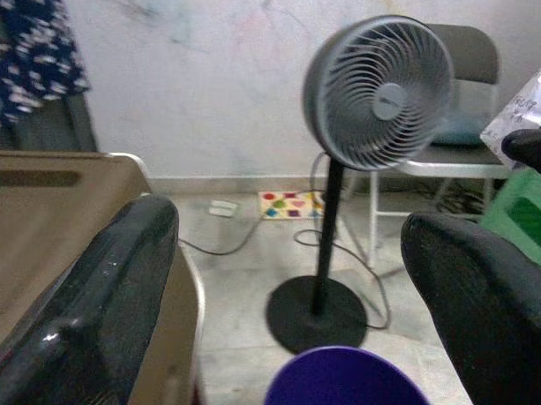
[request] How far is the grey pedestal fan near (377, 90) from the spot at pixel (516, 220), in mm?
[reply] 683 mm
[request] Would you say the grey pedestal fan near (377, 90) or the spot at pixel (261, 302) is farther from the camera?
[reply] the spot at pixel (261, 302)
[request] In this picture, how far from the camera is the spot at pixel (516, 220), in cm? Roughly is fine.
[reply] 99 cm
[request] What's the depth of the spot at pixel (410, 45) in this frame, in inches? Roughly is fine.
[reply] 23 in
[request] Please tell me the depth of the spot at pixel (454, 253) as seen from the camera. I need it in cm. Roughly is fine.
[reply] 8 cm
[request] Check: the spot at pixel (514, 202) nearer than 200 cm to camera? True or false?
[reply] true
